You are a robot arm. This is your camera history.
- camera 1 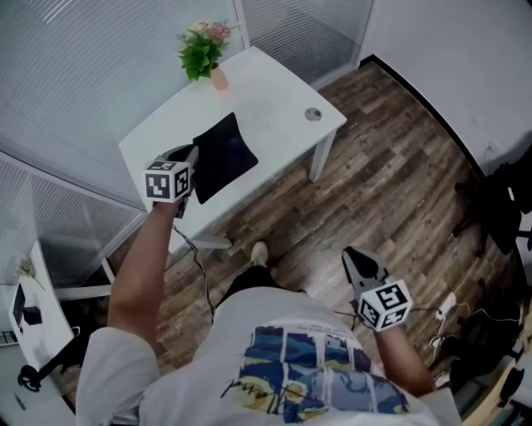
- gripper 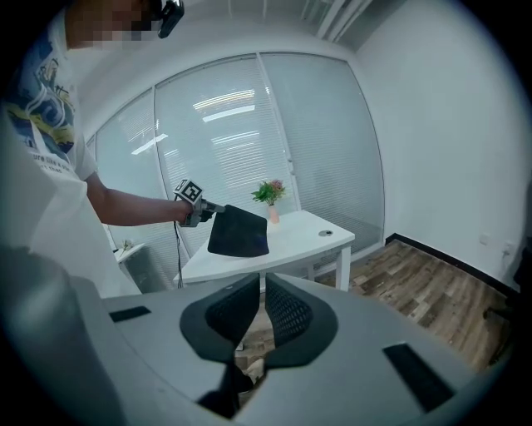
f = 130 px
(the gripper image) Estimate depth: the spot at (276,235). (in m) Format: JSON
{"result_m": 0.679}
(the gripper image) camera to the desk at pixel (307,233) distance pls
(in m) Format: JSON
{"result_m": 0.606}
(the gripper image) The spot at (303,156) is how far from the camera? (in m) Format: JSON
{"result_m": 0.999}
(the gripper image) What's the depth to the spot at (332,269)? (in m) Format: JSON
{"result_m": 1.256}
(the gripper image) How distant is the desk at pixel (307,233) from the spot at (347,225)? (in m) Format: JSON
{"result_m": 0.834}
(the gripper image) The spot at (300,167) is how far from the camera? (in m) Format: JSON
{"result_m": 1.014}
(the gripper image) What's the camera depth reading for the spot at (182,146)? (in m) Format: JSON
{"result_m": 0.903}
